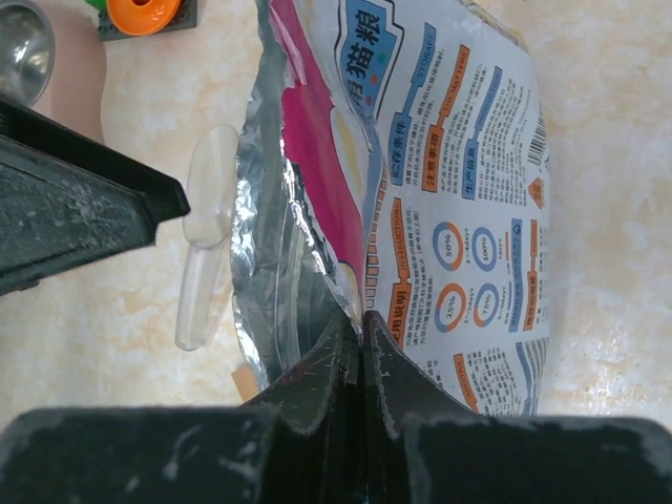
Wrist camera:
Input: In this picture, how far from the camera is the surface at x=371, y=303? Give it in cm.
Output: ~17.2 cm
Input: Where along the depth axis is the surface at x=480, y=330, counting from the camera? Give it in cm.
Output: ~23.8 cm
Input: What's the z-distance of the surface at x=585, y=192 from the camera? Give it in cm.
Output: ~36.7 cm
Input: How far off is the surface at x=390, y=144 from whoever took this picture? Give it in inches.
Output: ~7.4 in
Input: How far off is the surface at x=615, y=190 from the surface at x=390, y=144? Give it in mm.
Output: ~271 mm
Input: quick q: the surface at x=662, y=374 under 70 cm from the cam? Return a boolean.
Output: true
